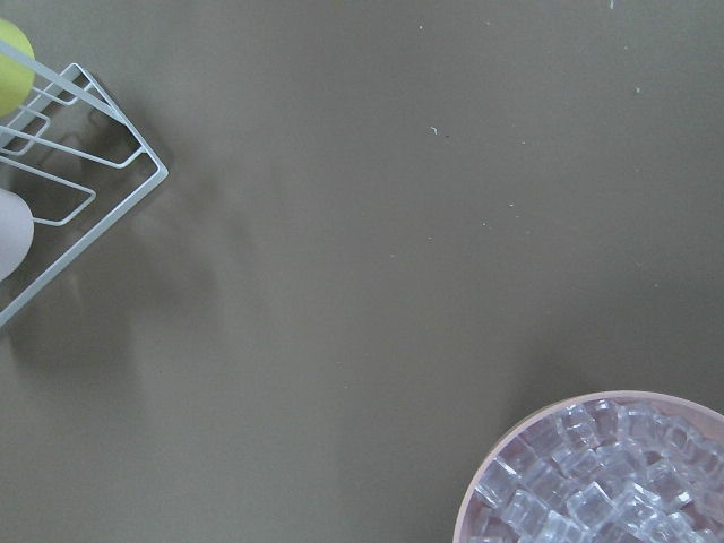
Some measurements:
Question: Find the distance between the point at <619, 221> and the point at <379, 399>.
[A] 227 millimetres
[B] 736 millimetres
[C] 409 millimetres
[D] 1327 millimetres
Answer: [A] 227 millimetres

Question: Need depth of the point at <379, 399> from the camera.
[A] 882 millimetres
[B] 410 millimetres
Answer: [B] 410 millimetres

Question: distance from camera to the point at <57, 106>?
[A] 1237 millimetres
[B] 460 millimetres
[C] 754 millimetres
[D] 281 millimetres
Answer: [B] 460 millimetres

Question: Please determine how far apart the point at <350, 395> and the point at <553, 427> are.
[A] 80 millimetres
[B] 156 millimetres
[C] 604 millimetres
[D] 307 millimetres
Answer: [B] 156 millimetres

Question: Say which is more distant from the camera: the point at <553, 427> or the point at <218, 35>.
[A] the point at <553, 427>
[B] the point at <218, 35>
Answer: [B] the point at <218, 35>

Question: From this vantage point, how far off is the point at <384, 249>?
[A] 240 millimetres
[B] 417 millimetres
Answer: [B] 417 millimetres

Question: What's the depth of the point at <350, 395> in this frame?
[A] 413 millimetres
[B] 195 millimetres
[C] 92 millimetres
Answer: [A] 413 millimetres

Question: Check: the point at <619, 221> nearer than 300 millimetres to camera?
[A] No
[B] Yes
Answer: [A] No

